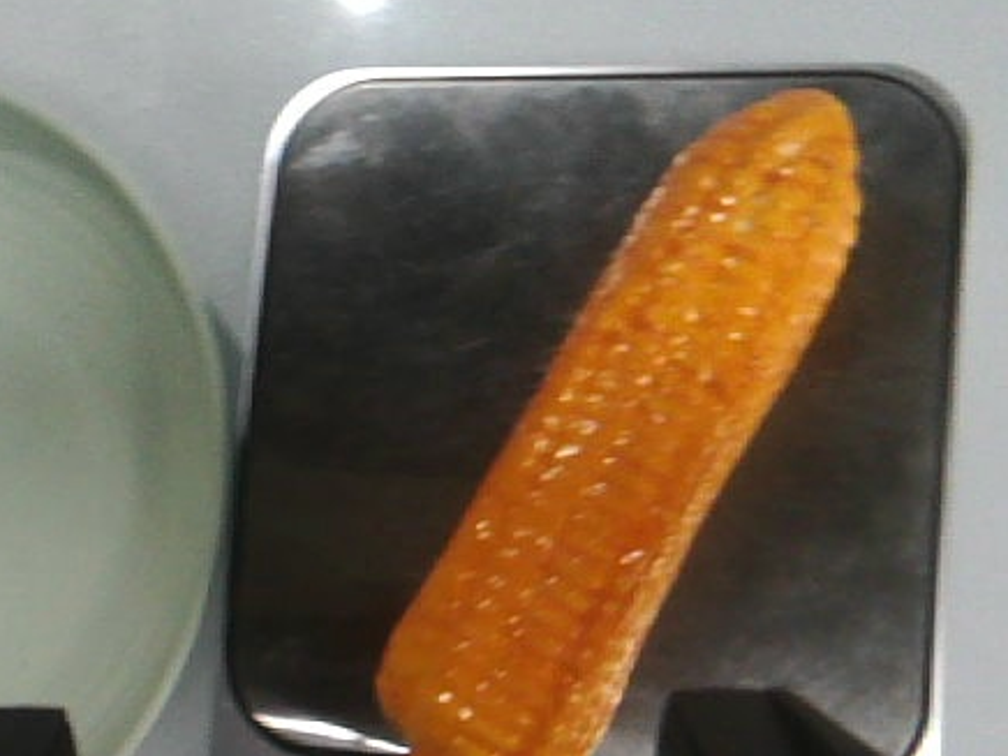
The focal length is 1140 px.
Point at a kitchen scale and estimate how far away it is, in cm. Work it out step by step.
Pixel: (447, 211)
Endpoints: (234, 536), (934, 569)
Span in pixels = √((934 − 234)² + (569 − 536)²) = 701 px
Actual span ≈ 13.8 cm
Depth = focal length × actual span ÷ span in pixels = 1140 × 13.8 ÷ 701 = 22.4 cm
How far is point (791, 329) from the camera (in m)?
0.195
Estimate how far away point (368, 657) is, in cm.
23.7
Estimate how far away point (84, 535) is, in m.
0.283
